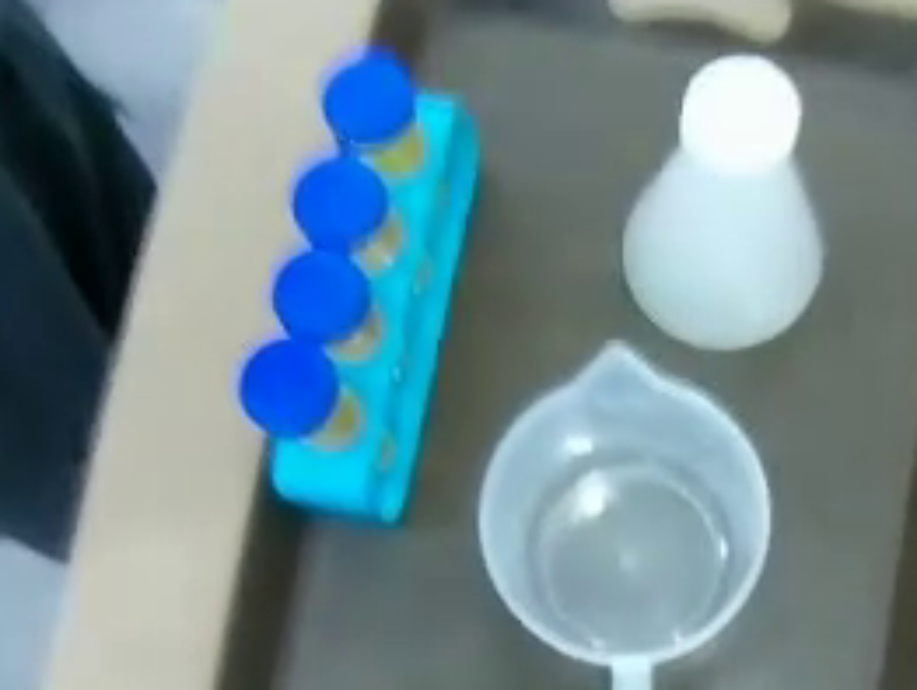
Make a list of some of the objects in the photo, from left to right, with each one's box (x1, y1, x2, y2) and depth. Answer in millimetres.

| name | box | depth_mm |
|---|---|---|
| blue tube rack | [270, 95, 480, 525] | 494 |
| white plastic container | [623, 53, 822, 350] | 457 |

